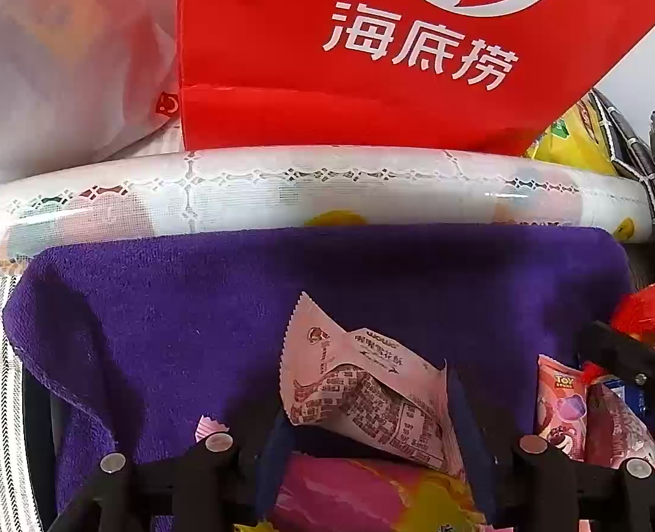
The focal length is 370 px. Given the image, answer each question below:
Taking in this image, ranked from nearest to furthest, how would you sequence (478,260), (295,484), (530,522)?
(530,522)
(295,484)
(478,260)

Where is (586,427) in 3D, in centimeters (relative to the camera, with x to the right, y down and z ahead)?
(12.6, 8.1, 13.8)

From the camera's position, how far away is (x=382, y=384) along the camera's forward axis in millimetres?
101

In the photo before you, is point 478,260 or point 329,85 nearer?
point 329,85

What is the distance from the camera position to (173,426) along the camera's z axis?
0.131 m

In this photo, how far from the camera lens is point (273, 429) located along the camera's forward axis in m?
0.078

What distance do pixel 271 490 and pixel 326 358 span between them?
0.141 feet

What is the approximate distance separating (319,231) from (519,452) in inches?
4.45

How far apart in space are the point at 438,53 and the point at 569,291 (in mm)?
167

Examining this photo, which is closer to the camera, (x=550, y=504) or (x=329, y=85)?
(x=550, y=504)

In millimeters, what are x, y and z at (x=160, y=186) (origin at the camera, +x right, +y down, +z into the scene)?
(-65, -31, 131)

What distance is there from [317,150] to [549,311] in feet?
0.541

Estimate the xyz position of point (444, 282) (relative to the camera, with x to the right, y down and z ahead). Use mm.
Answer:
(61, 8, 184)

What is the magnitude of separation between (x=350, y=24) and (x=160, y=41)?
0.127 meters

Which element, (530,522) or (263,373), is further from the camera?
(263,373)

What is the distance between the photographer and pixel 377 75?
0.523 feet

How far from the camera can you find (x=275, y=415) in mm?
83

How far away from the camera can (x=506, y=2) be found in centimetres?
11.8

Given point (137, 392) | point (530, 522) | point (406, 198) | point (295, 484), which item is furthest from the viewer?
point (406, 198)

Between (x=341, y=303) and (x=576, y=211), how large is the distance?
165 millimetres

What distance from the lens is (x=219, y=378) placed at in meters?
0.144

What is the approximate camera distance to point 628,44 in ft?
0.403

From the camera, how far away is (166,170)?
0.438 feet
